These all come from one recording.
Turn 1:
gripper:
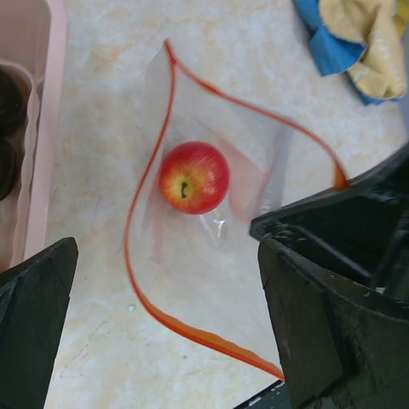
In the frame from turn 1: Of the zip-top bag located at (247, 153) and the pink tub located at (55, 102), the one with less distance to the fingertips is the pink tub.
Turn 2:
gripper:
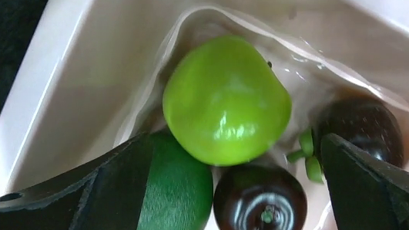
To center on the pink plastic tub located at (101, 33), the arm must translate left.
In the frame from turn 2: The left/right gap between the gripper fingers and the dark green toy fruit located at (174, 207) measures 4 cm left.
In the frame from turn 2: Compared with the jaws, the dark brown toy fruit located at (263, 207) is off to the right.
